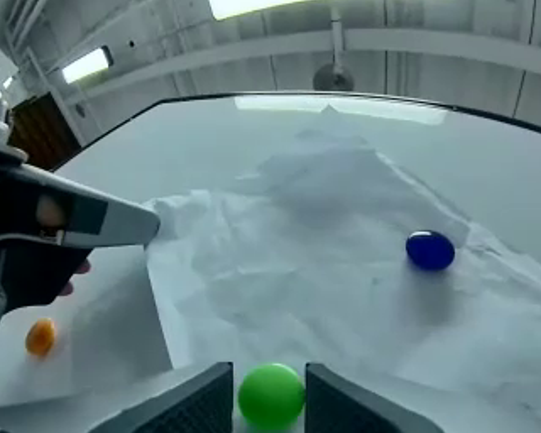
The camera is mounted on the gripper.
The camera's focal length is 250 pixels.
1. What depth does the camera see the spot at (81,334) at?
Approximately 0.136 m.
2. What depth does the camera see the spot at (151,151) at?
Approximately 0.345 m.
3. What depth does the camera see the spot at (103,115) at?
Approximately 2.779 m.
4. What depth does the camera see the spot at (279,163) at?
Approximately 0.231 m.
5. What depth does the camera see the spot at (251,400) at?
Approximately 0.092 m.
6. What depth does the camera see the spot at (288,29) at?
Approximately 1.351 m.
